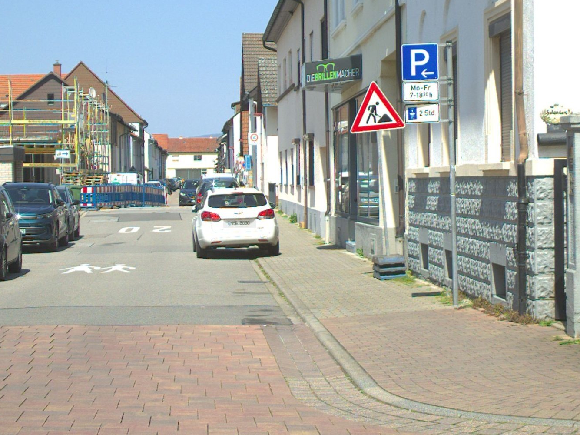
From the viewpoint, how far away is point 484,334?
1419 cm

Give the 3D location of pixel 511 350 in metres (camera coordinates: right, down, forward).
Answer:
(1.90, 1.14, 12.88)

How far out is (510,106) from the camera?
16.5 meters

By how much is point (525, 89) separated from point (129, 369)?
5.07 metres

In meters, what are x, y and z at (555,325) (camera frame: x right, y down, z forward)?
(2.52, 1.02, 14.20)

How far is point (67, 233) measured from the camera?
35.3 m

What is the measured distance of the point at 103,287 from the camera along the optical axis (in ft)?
74.8

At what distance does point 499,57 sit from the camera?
16534 millimetres

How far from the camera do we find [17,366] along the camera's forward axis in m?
12.7

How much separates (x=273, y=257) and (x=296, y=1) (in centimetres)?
1777

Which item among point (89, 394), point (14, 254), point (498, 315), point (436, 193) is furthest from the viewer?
point (14, 254)

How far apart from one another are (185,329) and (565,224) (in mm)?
4429

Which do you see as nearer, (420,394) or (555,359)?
(420,394)

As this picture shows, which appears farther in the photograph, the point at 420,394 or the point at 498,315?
the point at 498,315

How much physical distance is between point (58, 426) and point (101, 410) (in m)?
0.73

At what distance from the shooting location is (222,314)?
713 inches

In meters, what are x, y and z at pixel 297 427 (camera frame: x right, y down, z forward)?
(0.05, 1.33, 9.46)

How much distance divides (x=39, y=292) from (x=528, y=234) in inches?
357

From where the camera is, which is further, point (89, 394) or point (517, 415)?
point (89, 394)

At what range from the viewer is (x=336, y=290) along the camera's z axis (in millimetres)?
21286

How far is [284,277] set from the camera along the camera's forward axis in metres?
25.2

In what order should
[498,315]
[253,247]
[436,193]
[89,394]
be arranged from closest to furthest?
[89,394], [498,315], [436,193], [253,247]

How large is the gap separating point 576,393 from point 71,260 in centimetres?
2243
